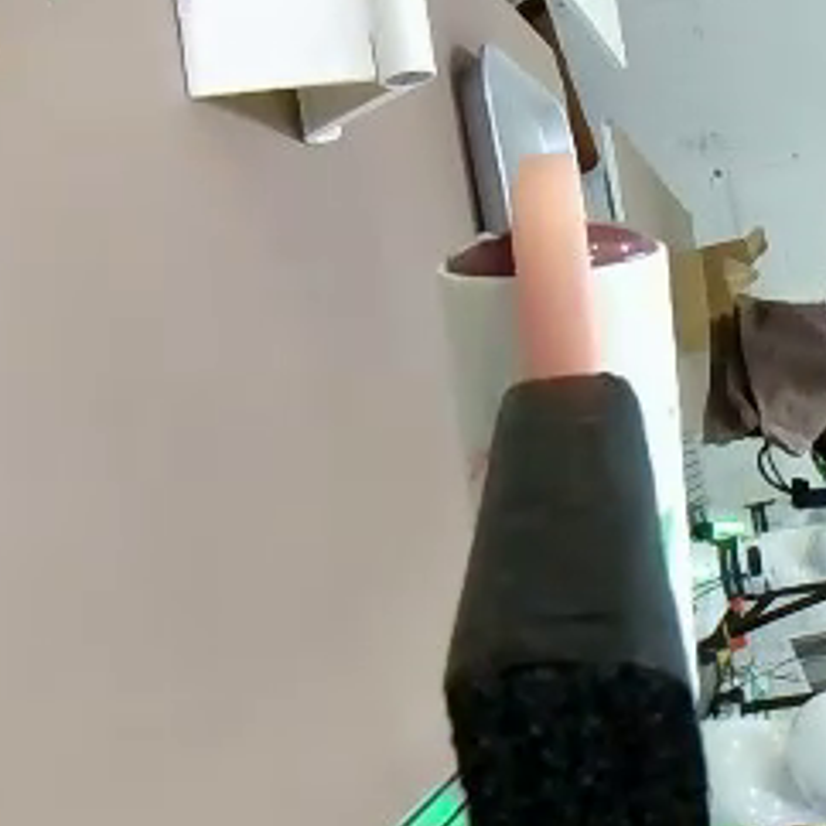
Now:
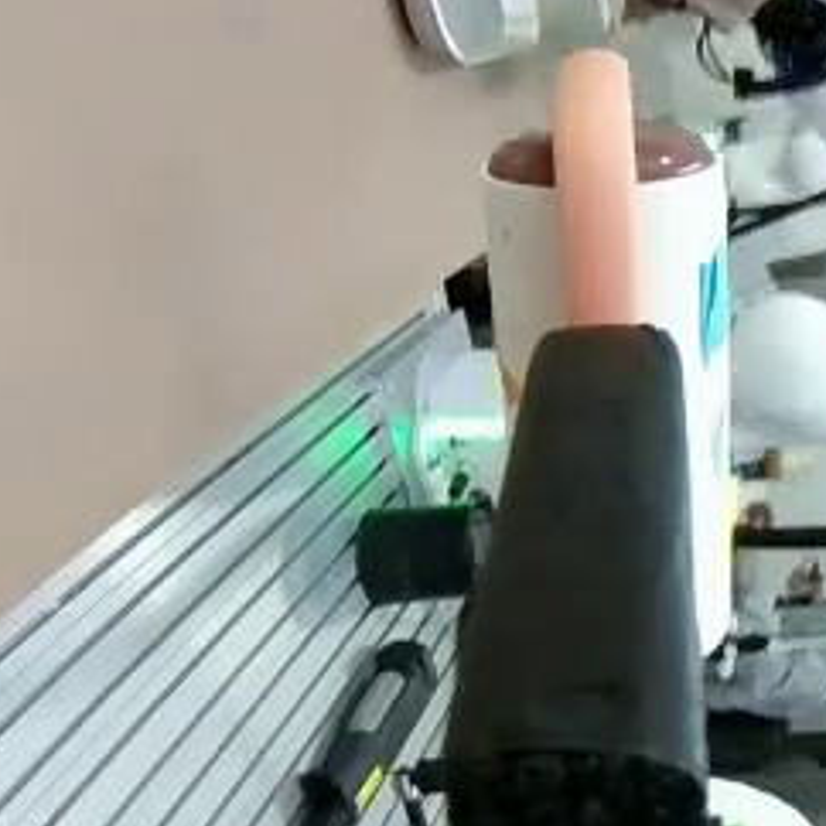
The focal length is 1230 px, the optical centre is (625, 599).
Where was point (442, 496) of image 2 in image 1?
out of view
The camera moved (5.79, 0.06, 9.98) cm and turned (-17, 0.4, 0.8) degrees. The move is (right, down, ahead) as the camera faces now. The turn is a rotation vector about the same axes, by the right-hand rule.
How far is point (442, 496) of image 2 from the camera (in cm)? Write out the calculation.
Same point in image 1: out of view, so can't triangulate
Depth ≈ 108.5 cm
